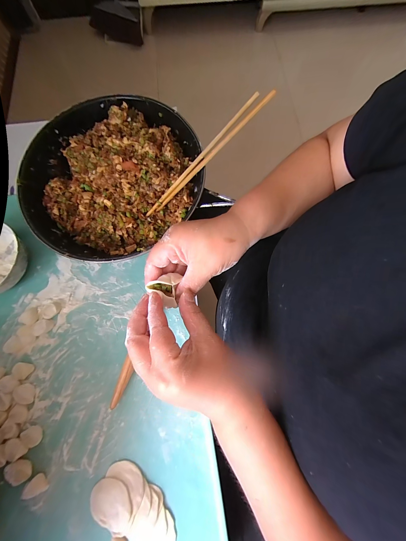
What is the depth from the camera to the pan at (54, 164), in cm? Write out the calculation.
Edge pixels: (17, 178), (204, 178)
Real size across the view ~ 34.0 cm
Size in the image = 204 - 17 = 187 px
Focal length ~ 210 px
Distance = focal length * real size / size in the image = 210 * 34.0 / 187 = 38.2 cm
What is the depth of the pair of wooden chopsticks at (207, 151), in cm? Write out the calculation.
Edge pixels: (272, 90), (147, 216)
Real size across the view ~ 29.1 cm
Size in the image = sqrt((272 - 147)**2 + (216 - 90)**2) = 177 px
Distance = focal length * real size / size in the image = 210 * 29.1 / 177 = 34.5 cm
